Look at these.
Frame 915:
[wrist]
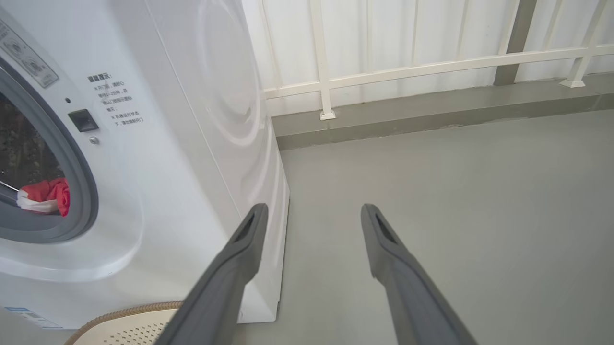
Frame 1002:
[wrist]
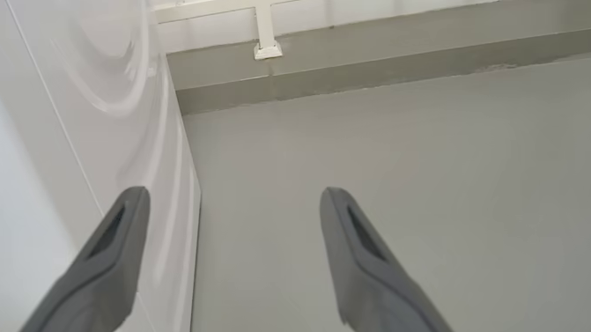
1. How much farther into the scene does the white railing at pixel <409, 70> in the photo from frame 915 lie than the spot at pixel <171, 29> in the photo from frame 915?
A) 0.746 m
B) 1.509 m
A)
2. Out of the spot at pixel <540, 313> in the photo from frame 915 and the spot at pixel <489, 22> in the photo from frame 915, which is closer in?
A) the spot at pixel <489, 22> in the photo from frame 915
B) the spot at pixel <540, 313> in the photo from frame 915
B)
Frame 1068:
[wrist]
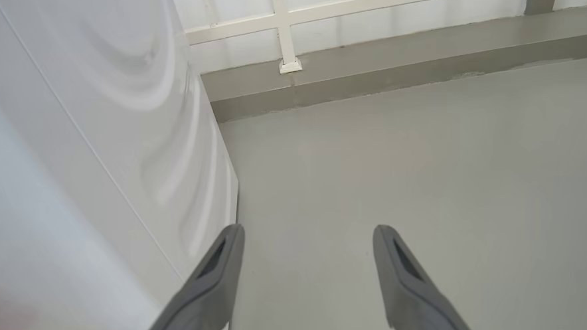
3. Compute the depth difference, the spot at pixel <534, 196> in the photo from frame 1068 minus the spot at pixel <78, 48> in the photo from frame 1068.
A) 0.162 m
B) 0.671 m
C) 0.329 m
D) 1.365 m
C)
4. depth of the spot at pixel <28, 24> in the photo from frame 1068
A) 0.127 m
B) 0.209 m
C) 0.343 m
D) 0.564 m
B)
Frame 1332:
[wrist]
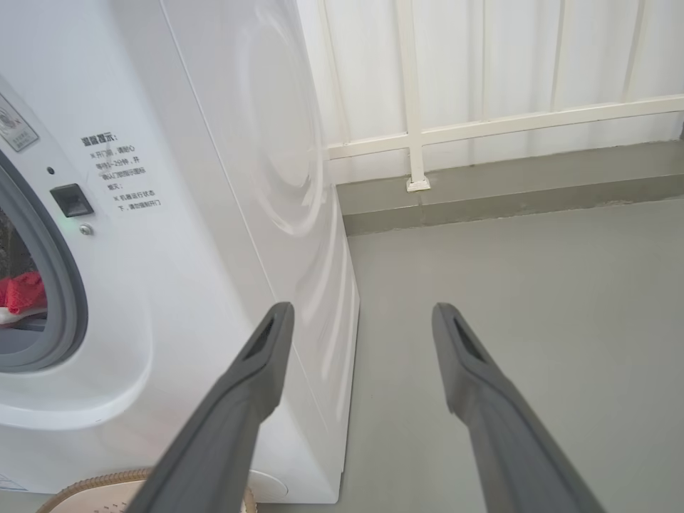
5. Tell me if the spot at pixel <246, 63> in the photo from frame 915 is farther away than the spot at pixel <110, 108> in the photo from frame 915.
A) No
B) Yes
B)
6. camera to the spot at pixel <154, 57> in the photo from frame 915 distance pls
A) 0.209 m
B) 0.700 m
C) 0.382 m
A)
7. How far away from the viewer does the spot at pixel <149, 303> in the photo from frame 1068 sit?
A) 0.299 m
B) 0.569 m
A)
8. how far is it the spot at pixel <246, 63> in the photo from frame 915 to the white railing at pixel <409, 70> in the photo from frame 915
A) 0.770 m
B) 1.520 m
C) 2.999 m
A)
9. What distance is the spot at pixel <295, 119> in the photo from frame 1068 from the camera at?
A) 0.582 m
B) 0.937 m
B)
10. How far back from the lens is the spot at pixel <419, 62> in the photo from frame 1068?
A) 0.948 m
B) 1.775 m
A)
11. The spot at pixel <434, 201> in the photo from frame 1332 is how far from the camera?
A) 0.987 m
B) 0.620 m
A)
